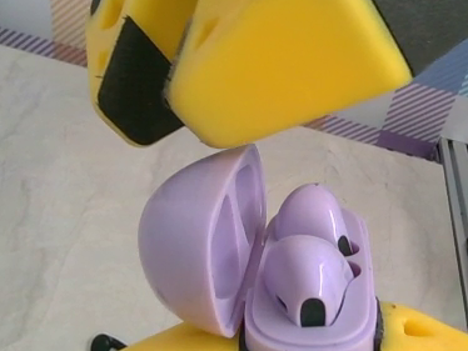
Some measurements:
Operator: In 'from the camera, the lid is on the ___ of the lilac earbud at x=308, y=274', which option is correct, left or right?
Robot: Left
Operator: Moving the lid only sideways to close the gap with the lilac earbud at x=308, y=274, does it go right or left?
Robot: Right
